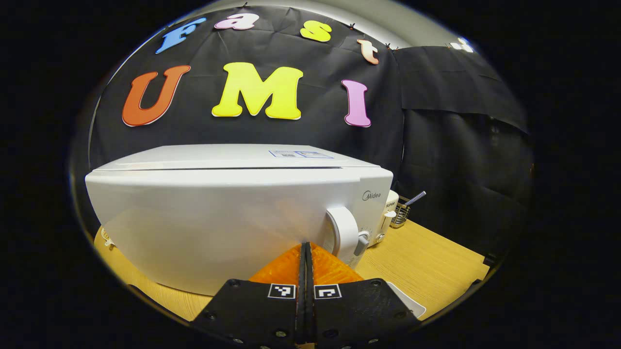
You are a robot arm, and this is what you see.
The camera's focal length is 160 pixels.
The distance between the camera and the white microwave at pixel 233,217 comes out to 10.1 cm.
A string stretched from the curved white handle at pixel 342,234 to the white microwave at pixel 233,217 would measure 8.7 cm.
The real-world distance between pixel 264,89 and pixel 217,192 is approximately 57.1 cm.
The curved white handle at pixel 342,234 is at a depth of 11.8 cm.
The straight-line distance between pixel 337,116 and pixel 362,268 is 65.6 cm.
